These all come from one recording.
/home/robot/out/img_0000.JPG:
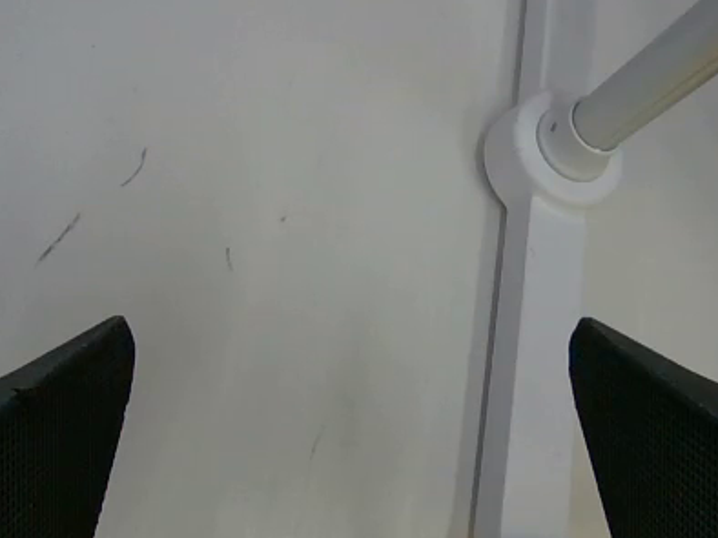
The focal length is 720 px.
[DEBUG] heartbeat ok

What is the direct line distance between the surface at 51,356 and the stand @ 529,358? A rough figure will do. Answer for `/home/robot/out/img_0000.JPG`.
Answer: 20 cm
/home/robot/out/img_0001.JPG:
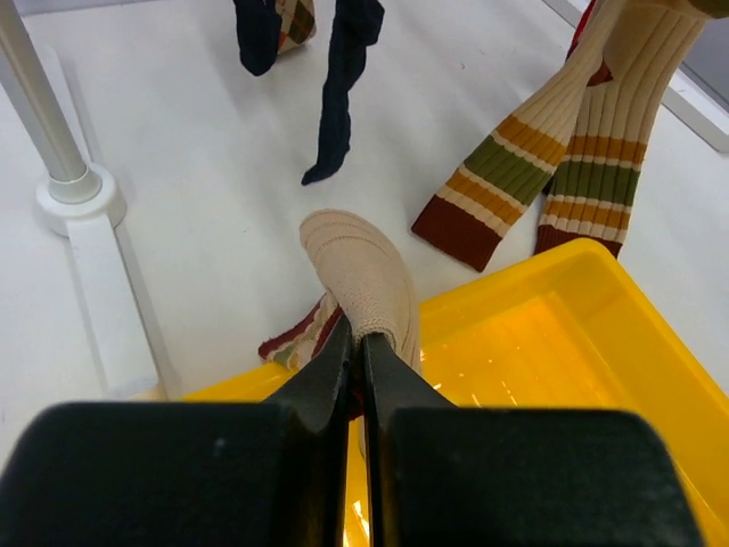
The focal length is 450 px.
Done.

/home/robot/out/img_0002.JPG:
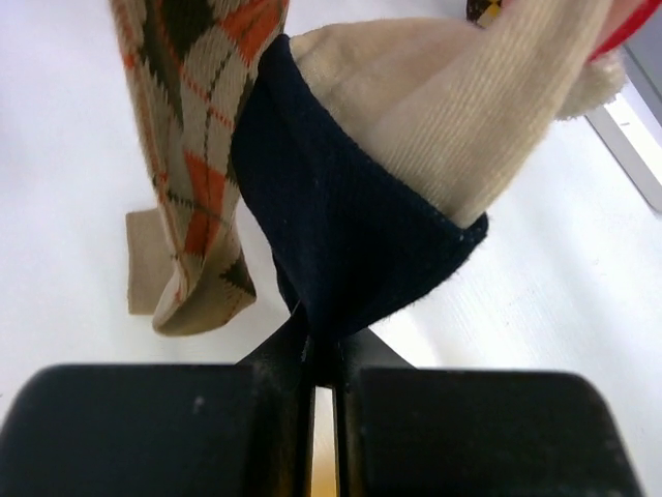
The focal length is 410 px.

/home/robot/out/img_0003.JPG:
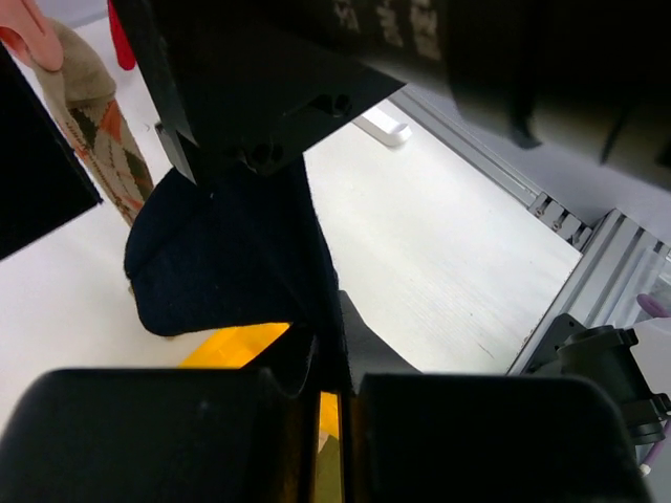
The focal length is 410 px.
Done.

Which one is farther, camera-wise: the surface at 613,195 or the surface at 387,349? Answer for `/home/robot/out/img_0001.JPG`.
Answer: the surface at 613,195
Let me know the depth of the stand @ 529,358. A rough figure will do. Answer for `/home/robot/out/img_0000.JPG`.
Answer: 28 cm
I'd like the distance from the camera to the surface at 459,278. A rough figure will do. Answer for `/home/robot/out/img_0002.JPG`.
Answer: 31 cm
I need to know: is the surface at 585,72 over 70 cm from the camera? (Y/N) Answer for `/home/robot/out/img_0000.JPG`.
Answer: N
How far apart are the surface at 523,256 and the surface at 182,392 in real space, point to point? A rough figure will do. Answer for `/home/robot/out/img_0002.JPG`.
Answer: 34 cm
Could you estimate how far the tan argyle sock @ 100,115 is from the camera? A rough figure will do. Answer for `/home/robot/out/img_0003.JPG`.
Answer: 19 cm
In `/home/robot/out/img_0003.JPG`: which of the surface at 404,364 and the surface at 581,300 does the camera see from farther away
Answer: the surface at 581,300
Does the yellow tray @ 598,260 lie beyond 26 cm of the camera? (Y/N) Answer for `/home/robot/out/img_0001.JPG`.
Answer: Y
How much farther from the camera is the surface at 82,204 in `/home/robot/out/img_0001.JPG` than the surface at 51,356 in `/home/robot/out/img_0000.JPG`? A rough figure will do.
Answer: 21 cm
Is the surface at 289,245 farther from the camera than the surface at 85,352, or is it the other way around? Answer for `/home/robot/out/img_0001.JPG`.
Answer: the surface at 289,245
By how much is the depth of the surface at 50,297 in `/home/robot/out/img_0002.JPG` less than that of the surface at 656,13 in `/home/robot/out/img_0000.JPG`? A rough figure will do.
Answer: 13 cm
